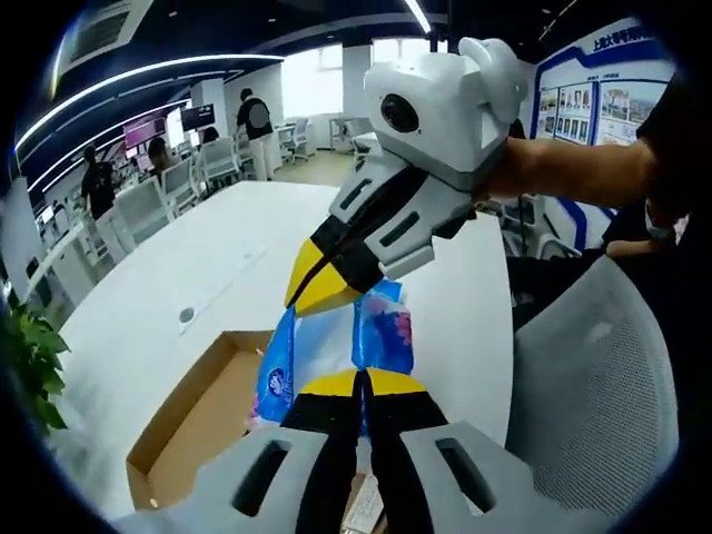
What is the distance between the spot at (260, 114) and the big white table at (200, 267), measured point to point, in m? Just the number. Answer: 3.23
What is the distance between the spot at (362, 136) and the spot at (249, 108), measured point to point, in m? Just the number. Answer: 1.81
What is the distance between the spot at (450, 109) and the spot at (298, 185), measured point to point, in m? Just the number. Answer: 0.94
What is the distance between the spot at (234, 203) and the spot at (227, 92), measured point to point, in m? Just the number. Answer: 6.68
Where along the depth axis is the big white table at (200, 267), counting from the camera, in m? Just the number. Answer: 0.50
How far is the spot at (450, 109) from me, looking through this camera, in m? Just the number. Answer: 0.07
